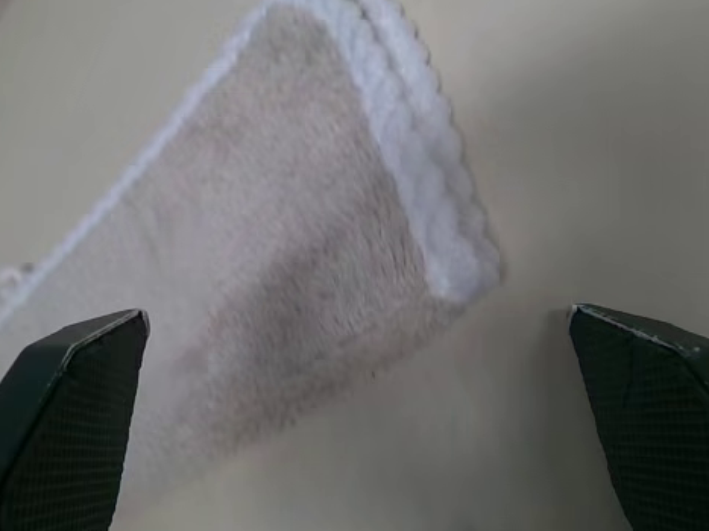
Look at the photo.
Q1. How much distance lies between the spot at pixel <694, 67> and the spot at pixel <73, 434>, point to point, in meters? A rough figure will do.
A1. 0.10

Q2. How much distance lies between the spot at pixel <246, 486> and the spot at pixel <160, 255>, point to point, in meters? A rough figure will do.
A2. 0.08

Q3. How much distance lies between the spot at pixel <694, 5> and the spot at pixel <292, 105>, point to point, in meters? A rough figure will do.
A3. 0.08

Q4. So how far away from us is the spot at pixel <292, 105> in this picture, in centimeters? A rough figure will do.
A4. 15

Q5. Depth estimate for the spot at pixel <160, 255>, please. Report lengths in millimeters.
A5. 180

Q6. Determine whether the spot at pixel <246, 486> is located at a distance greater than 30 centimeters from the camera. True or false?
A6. False.

